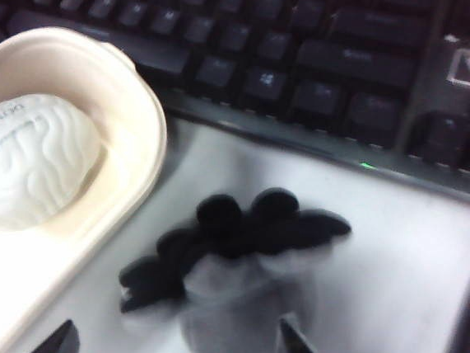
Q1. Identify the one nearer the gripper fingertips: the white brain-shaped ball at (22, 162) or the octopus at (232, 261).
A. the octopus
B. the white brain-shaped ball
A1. A. the octopus

